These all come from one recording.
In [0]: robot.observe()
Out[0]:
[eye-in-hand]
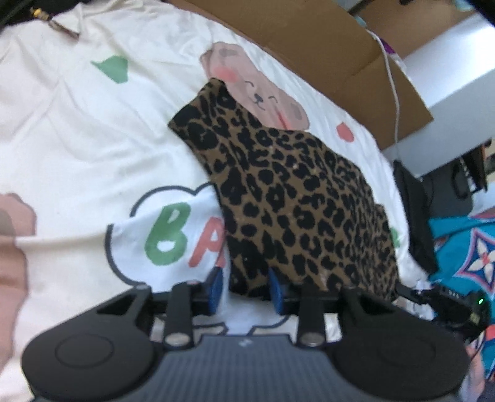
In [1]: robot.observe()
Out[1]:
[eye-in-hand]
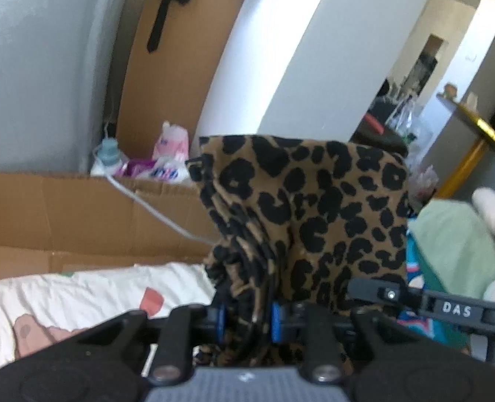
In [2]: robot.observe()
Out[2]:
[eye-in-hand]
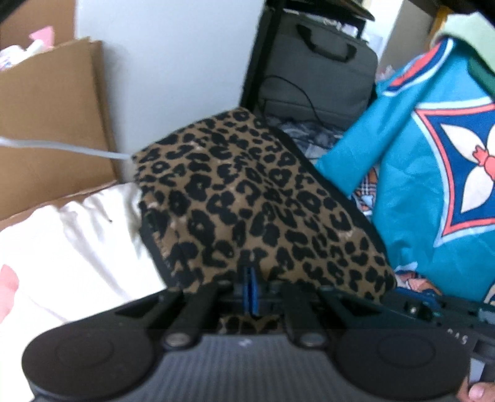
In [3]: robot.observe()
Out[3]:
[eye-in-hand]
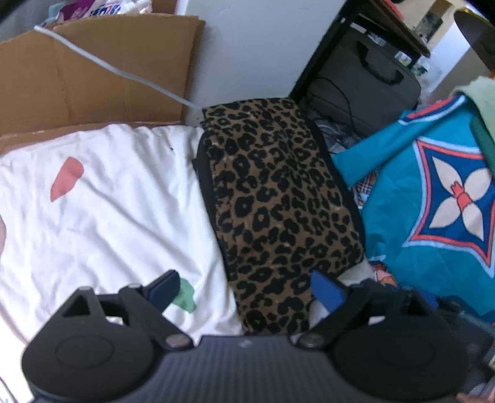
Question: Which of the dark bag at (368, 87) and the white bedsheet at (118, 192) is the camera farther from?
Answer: the dark bag

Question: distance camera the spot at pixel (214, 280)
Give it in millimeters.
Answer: 273 millimeters

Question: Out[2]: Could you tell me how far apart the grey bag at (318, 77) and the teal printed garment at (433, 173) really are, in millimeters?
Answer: 430 millimeters

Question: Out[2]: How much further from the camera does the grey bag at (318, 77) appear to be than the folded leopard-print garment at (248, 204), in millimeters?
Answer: 315 millimeters

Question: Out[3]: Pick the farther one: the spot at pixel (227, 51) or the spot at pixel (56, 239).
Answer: the spot at pixel (227, 51)

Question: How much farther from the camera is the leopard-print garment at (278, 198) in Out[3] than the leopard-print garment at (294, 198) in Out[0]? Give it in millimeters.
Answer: 79 millimeters

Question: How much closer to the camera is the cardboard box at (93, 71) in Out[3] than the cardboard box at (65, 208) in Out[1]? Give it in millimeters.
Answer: 177 millimeters

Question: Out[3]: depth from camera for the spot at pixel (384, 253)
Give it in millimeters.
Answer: 370 millimeters

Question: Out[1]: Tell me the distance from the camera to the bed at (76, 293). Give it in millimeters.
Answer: 471 millimeters

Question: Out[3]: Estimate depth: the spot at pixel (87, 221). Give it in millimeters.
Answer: 258 millimeters

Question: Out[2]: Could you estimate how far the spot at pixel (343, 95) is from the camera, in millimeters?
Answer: 550 millimeters

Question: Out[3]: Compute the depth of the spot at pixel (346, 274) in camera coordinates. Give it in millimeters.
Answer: 327 millimeters

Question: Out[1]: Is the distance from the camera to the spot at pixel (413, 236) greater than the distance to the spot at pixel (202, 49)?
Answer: no

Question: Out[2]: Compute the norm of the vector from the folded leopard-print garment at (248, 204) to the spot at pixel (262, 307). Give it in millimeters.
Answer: 116 millimeters

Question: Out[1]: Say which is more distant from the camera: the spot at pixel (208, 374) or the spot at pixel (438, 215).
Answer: the spot at pixel (438, 215)

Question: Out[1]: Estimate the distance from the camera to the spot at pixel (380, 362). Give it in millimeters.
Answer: 57 millimeters

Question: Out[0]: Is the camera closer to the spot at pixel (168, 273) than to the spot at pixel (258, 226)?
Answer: yes

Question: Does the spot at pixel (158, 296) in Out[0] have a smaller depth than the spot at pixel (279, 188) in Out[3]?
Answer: yes

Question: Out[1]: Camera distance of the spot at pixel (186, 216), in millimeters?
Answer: 585 millimeters

